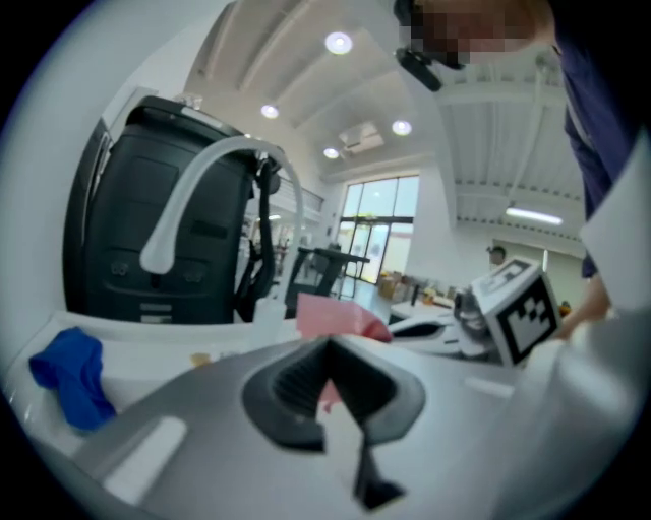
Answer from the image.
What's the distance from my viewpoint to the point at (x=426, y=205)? About 4021mm from the camera.
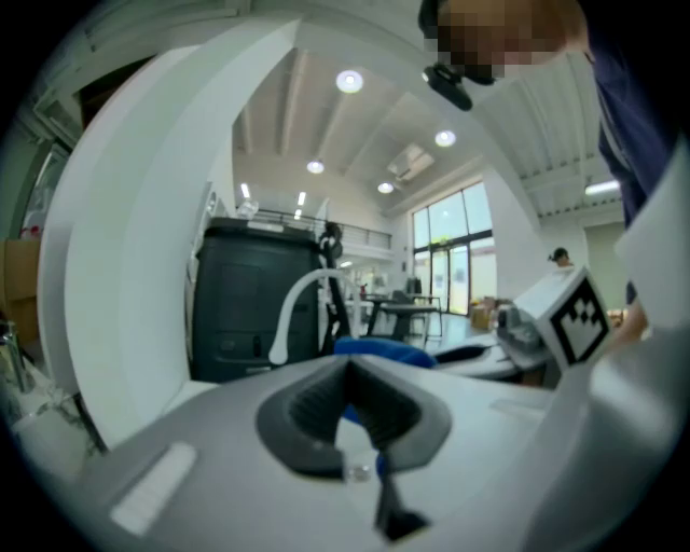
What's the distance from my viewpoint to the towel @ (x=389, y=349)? About 147mm from the camera.
